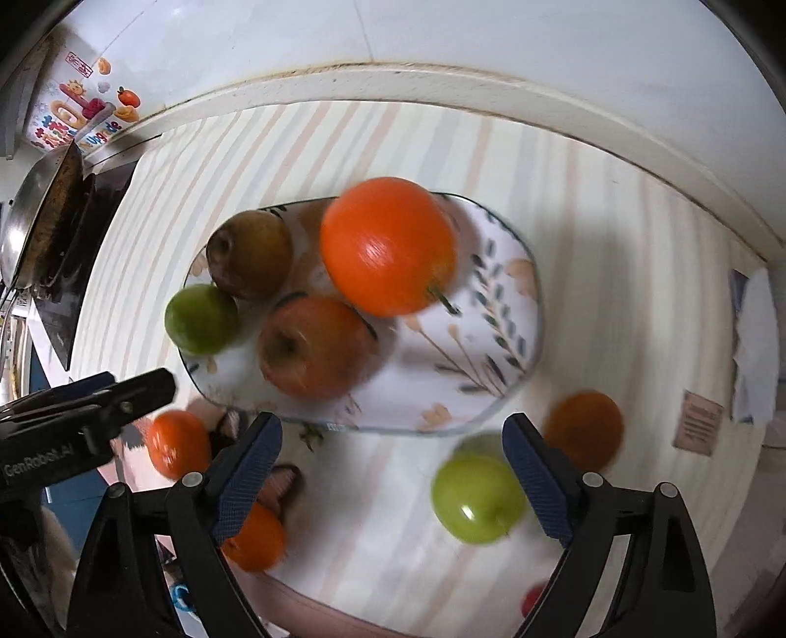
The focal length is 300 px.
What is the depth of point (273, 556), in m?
0.16
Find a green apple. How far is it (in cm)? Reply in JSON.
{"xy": [202, 319], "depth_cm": 17.5}
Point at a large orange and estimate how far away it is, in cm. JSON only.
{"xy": [388, 246], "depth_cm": 13.3}
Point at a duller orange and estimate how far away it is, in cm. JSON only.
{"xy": [585, 430], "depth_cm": 13.1}
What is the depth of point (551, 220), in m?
0.20
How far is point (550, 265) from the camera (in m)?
0.19
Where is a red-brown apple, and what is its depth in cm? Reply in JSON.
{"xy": [315, 346], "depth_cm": 14.4}
